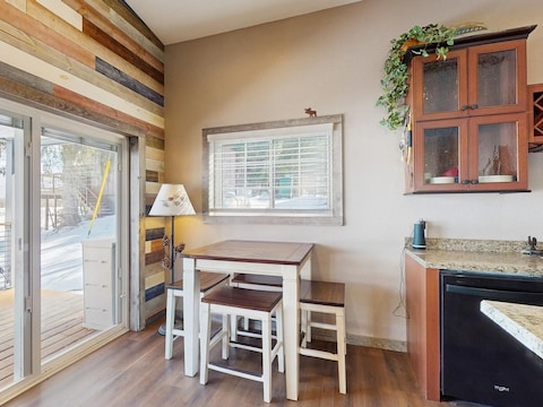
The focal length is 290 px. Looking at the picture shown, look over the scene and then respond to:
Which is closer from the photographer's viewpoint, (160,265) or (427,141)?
(427,141)

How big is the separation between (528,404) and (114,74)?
3.82 metres

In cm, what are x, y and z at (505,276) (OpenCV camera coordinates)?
(137, 43, 183)

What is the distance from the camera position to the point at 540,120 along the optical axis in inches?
83.6

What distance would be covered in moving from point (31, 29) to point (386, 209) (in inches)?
117

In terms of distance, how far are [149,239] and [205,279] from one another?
89 cm

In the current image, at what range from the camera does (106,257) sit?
2.71m

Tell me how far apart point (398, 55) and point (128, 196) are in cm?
271

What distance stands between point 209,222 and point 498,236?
2.56m

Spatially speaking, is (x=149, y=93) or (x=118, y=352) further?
(x=149, y=93)

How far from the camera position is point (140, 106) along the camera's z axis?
2.91 meters

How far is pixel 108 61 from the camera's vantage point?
2492mm

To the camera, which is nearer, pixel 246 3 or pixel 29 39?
pixel 29 39

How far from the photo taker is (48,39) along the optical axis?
6.41 ft

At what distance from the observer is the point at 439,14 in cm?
257

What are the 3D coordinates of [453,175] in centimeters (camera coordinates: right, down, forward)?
(131, -20, 222)

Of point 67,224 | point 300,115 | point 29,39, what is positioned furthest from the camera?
point 300,115

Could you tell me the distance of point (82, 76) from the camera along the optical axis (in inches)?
88.2

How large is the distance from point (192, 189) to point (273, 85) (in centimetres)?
138

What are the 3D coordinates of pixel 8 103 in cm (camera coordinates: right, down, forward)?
(-171, -65, 179)

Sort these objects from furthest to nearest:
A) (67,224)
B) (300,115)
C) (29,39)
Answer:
(300,115)
(67,224)
(29,39)

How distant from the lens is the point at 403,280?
103 inches

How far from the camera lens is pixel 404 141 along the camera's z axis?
246 centimetres
